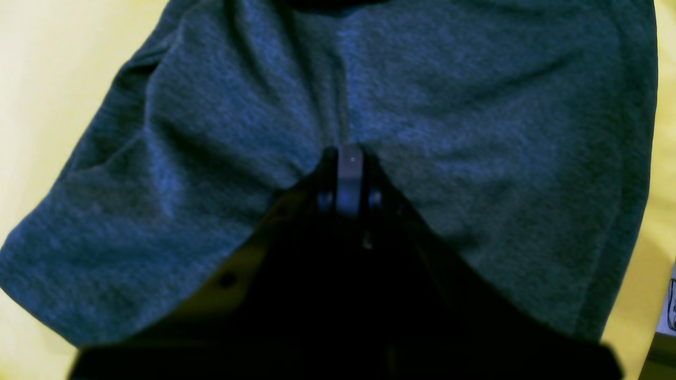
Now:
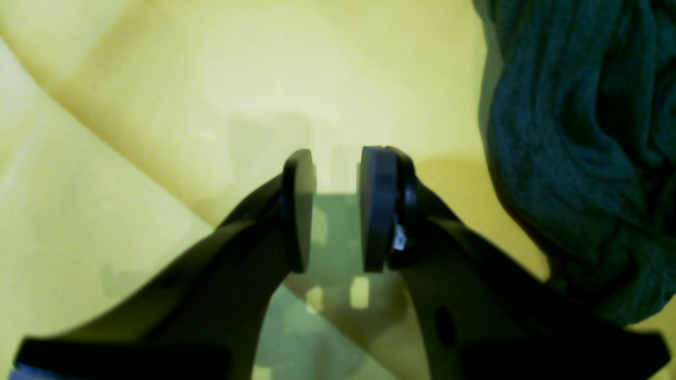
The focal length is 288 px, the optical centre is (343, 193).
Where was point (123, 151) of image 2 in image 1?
out of view
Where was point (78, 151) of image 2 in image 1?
out of view
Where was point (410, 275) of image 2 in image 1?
on the gripper
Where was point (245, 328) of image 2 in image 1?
on the gripper
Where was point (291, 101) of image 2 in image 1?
out of view
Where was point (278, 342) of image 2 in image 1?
out of view
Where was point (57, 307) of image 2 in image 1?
out of view
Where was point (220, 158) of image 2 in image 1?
out of view
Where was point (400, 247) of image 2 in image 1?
on the gripper
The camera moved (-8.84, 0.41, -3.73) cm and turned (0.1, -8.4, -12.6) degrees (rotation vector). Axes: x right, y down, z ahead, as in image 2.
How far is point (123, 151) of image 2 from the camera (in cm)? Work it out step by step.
Same point in image 1: out of view, so can't triangulate
Estimated depth: about 13.4 cm
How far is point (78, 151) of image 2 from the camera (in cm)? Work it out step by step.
Same point in image 1: out of view, so can't triangulate
Estimated depth: about 13.3 cm
